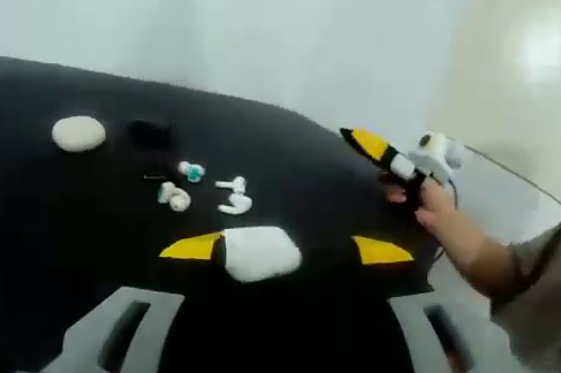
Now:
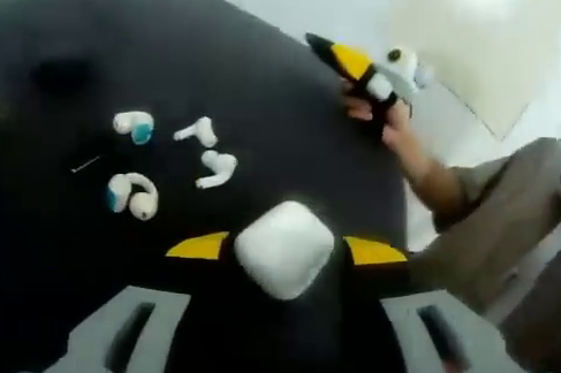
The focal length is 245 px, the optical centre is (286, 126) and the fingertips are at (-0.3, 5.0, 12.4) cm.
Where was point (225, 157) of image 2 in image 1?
[244, 198]
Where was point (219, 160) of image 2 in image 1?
[239, 199]
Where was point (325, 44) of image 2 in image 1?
[348, 132]
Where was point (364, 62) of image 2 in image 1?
[381, 144]
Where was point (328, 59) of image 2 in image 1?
[354, 145]
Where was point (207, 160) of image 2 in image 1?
[232, 198]
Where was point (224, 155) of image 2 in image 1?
[244, 197]
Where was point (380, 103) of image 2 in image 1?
[408, 182]
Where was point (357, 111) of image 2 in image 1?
[392, 195]
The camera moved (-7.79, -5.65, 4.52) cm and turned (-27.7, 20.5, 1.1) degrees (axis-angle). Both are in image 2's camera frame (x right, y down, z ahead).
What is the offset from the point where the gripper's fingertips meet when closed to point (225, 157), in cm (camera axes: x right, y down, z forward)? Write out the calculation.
In image 1: (244, 198)
Lens distortion: small
With the camera's turn undone = (244, 198) rotated by (27.7, -20.5, -1.1) degrees = (144, 79)
Disparity in x = 144 − 225 = -81 px
Pixels from centre = 144 − 286 = -142 px
Depth = (focal length × move right − pixels from centre × move ahead) / disparity = (245 × (-7.79) − (-142) × 4.52) / (-81) = (-1908.55 − (-641.84)) / (-81) = -1266.71 / (-81) = 15.6 cm
Right of the camera ≈ -4.1 cm
Down from the camera ≈ 2.0 cm
Offset = (right, down, depth) − fingertips = (-4.1, 2.0, 15.6) − (-0.3, 5.0, 12.4) = (-3.8, -3.0, 3.2) cm
Would closing now pinch that exact spot? no
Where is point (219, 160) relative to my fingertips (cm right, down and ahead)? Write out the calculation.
In image 1: (239, 199)
Lens distortion: small
With the camera's turn undone = (239, 199) rotated by (27.7, -20.5, -1.1) degrees = (138, 80)
Disparity in x = 138 − 219 = -81 px
Pixels from centre = 138 − 286 = -148 px
Depth = (focal length × move right − pixels from centre × move ahead) / disparity = (245 × (-7.79) − (-148) × 4.52) / (-81) = (-1908.55 − (-668.96)) / (-81) = -1239.59 / (-81) = 15.3 cm
Right of the camera = (x − centre x) × depth / focal length = (219 − 286) × 15.3 / 245 = -4.2 cm
Down from the camera = (y − centre y) × depth / focal length = (160 − 126) × 15.3 / 245 = 2.1 cm
Offset = (right, down, depth) − fingertips = (-4.2, 2.1, 15.3) − (-0.3, 5.0, 12.4) = (-3.9, -2.9, 2.9) cm
Would closing now pinch that exact spot? no
